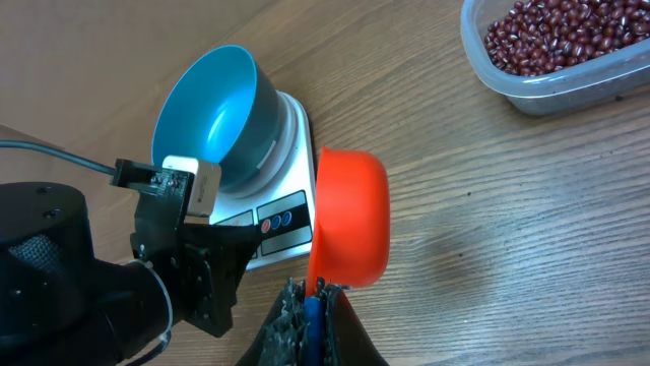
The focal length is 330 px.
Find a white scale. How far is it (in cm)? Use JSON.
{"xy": [271, 199], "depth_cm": 36.7}
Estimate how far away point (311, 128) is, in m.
0.402
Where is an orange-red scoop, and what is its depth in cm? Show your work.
Pixel: (348, 257)
Endpoints: (315, 221), (389, 228)
Size in the image = √((389 − 315)² + (228 − 221)²) = 74 px
Real size ≈ 2.9 cm
Depth = focal length × real size / size in the image = 330 × 2.9 / 74 = 12.9 cm
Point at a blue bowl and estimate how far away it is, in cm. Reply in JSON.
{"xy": [217, 127], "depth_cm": 42.8}
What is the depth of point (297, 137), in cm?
37.4
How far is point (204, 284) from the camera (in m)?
0.235
